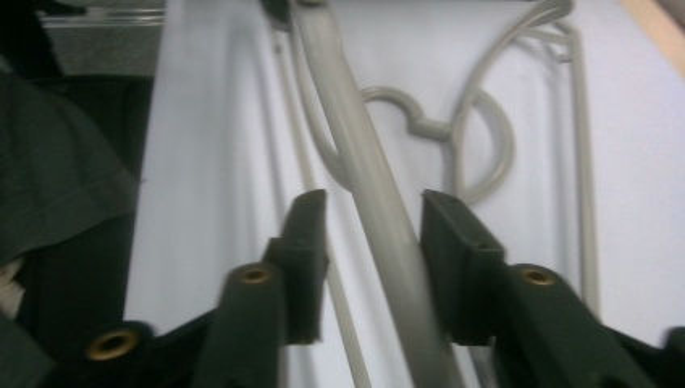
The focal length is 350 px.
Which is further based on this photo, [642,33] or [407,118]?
[642,33]

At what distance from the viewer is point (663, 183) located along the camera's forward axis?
28.2 cm

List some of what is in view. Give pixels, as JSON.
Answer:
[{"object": "grey hanger", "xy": [380, 210]}]

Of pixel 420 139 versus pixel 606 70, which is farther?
pixel 606 70

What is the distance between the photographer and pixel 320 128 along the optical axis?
269mm

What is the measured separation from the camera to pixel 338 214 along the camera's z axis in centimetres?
23.7

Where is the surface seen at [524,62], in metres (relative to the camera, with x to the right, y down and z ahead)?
(0.175, -0.127, 0.336)

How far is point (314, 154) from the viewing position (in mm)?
258

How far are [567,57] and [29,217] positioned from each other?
0.495 m

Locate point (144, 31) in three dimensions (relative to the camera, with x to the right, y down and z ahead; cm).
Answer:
(-67.7, -55.7, 119.7)

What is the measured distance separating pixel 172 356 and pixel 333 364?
5.83 inches

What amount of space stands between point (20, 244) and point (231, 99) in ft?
0.620

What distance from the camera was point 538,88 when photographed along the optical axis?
320 mm

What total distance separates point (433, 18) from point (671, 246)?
0.914 ft

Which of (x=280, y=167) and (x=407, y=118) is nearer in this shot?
(x=280, y=167)

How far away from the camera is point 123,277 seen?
0.264 meters

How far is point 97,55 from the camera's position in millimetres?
1119

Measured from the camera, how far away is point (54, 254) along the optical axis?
26.4 centimetres
